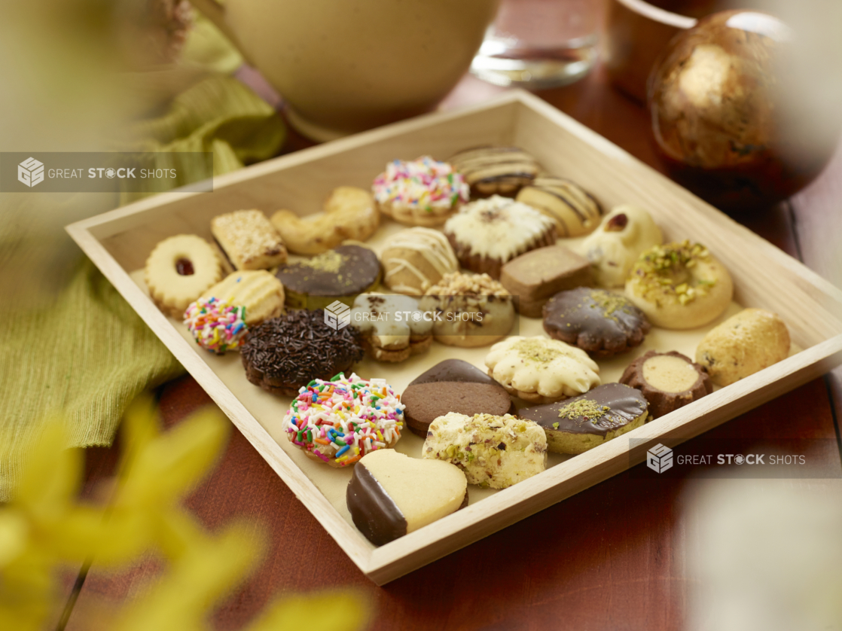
How far away from the viewer does the white chocolate covered cookie near column 488, row 447 sit? Say it as you would aloud. Answer: Sixteen inches
Distance between the nut topped cookie near column 589, row 417 and the rainbow sprinkle cookie near column 344, row 419 please
Say it as you would aloud. Answer: Four inches
If you measured straight from the gold ornament ball near column 735, row 112 to the surface at column 776, row 58 with a ruler, what would you get? Say it as you would aloud. Answer: One inch
Is the rainbow sprinkle cookie near column 344, row 419 less than 30 inches from the camera? Answer: Yep
Of the gold ornament ball and the nut topped cookie near column 589, row 417, which one is farther from the camera? Answer: The gold ornament ball
